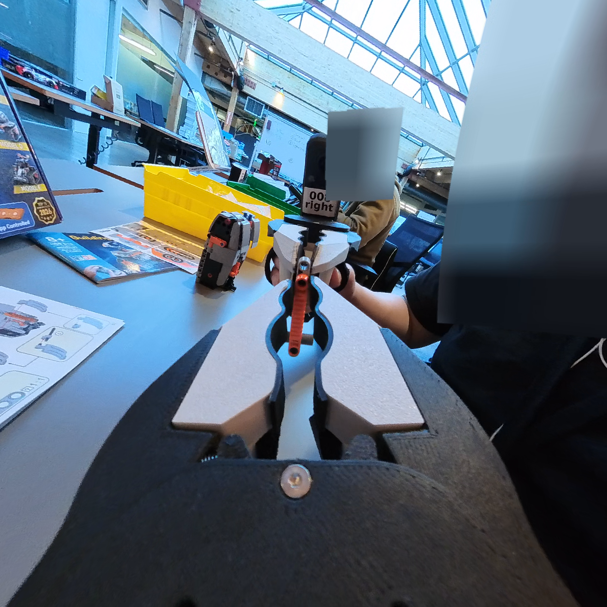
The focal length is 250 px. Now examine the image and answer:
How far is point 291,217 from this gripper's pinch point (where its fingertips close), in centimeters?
14.1

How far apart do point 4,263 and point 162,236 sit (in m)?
0.24

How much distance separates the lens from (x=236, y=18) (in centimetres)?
467.0

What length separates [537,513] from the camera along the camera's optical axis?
20.1 centimetres

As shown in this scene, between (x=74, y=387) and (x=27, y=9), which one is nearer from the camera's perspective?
(x=74, y=387)

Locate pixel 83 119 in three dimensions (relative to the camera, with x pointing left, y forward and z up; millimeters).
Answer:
(1801, 2086, 1509)

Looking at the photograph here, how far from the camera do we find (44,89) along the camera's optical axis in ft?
5.35

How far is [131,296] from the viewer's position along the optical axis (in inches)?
11.87

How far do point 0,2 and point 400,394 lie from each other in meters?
6.04

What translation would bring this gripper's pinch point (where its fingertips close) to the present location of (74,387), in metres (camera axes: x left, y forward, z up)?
(0.168, 0.035, -0.076)

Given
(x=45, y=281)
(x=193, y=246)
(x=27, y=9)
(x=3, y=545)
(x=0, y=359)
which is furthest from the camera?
(x=27, y=9)

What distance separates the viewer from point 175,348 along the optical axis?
0.26 m

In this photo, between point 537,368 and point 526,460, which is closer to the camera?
point 526,460

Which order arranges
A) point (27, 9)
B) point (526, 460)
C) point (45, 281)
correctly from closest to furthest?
point (526, 460), point (45, 281), point (27, 9)

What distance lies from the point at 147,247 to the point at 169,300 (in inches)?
6.12

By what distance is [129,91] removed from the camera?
4923 millimetres

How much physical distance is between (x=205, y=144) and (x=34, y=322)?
124.7cm

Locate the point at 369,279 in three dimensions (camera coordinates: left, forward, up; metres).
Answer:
(-0.356, 1.374, 0.129)

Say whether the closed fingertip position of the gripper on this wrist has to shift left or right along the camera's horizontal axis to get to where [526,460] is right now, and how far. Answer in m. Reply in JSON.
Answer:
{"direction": "right", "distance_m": 0.190}

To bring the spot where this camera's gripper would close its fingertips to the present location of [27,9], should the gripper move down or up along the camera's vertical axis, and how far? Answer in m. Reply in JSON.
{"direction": "up", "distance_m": 3.846}

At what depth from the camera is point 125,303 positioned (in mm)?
289

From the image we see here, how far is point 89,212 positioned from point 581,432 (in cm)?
69.5

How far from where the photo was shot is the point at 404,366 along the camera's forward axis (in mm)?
80

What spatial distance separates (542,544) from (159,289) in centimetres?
44.6

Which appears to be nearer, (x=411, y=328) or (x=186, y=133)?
(x=411, y=328)

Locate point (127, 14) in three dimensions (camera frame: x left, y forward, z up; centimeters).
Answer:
(316.5, 458.1, 520.1)

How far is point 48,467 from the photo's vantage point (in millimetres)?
145
